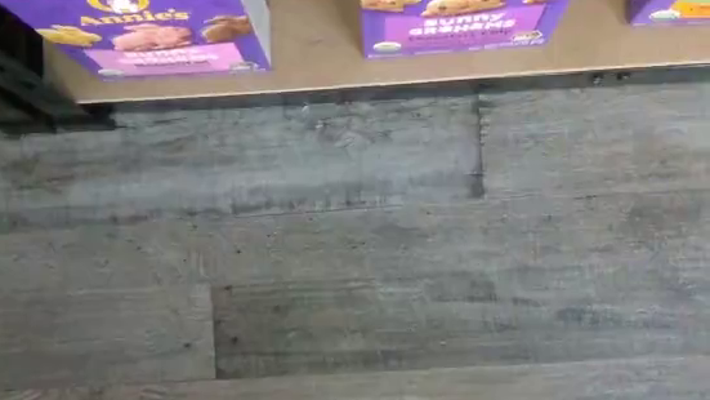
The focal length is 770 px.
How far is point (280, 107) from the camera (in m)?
0.683
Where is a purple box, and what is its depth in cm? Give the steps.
Position in the image: (405, 23)
Endpoints: (362, 25), (556, 25)
Span in the image = 556 - 362 = 194 px
Real span ≈ 13.7 cm
Distance = focal length × real span / span in the image = 770 × 13.7 / 194 = 54.4 cm
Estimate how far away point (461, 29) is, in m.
0.546
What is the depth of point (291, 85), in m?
0.614
